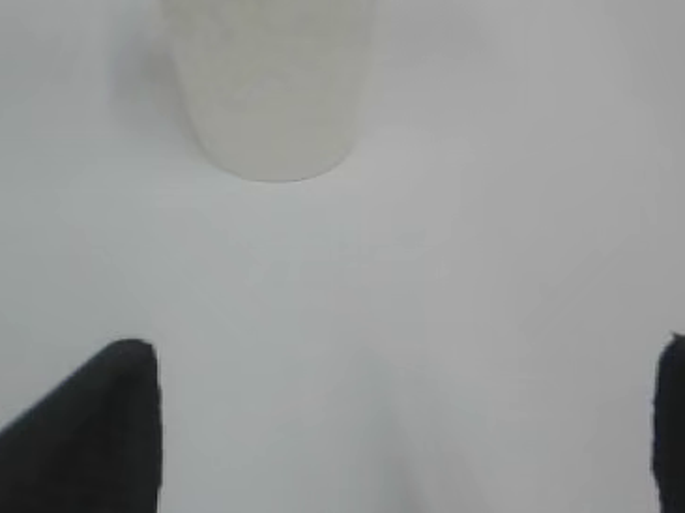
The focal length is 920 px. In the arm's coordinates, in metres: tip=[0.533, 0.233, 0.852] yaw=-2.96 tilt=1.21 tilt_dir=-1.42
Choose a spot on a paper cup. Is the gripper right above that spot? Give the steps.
Paper cup: pixel (270, 8)
Where the gripper would land: below the picture
Gap right in the picture ≈ -0.032 m
Gap up in the picture ≈ 0.127 m
Picture right, in the arm's axes = (cos(yaw), sin(yaw)) = (cos(-2.96), sin(-2.96)) = (-0.984, -0.181)
Picture up, in the arm's axes = (-sin(yaw), cos(yaw)) = (0.181, -0.984)
Move = gap right × picture right + gap up × picture up = -0.032 × (-0.984, -0.181) + 0.127 × (0.181, -0.984) = (0.054, -0.119) m
Goal = tip + move = (0.533, 0.233) + (0.054, -0.119) = (0.587, 0.114) m
Distance to move = √(0.054² + (-0.119)²) = 0.131 m
Lined up (within 0.02 m)? 0.131 ≥ 0.02, so no
